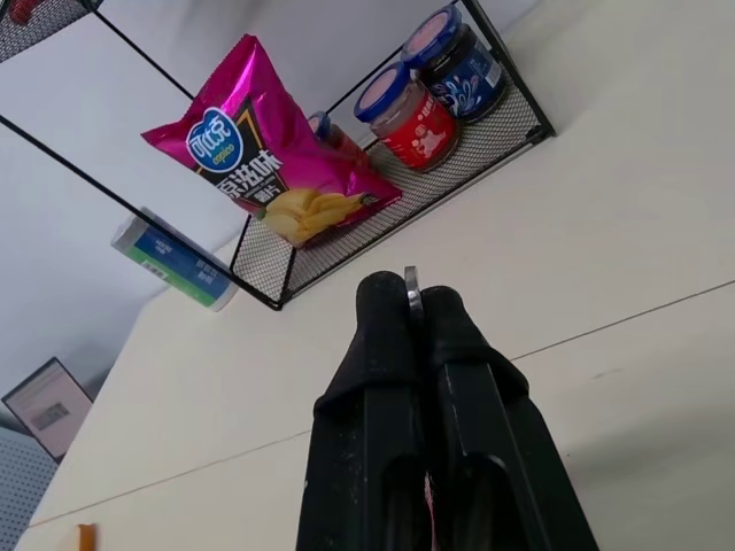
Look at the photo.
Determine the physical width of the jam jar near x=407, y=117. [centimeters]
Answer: About 5.3 cm
